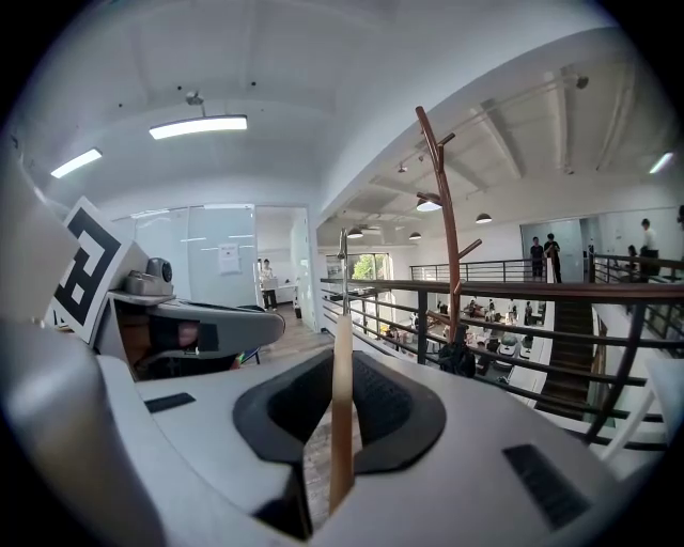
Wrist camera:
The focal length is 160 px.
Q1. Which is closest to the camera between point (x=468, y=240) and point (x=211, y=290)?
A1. Point (x=211, y=290), it seems.

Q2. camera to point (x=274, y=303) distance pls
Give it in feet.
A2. Depth: 15.7 feet.

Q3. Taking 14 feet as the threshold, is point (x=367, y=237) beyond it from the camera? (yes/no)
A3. yes

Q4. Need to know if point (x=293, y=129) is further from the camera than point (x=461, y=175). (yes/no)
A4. no

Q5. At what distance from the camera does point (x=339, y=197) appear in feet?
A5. The depth is 7.3 feet.

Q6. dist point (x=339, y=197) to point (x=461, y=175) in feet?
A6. The distance is about 13.0 feet.

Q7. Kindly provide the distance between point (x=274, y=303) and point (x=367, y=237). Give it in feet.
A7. approx 13.5 feet

